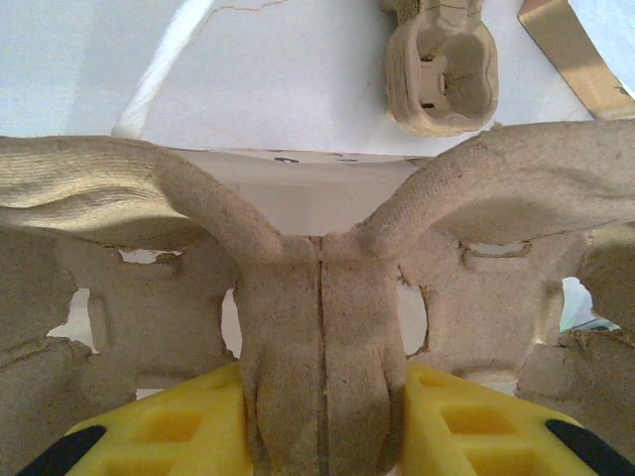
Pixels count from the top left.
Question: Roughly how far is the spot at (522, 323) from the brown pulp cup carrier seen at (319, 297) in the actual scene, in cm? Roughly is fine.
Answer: Just about 5 centimeters.

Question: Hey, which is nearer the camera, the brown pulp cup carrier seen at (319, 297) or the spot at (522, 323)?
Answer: the brown pulp cup carrier seen at (319, 297)

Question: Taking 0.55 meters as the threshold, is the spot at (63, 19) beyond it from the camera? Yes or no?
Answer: No.

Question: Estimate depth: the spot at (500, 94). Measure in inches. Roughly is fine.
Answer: Close to 19 inches.

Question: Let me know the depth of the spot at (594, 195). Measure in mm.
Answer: Maybe 73 millimeters.

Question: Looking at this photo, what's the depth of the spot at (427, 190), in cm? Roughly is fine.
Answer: 7 centimeters or so.

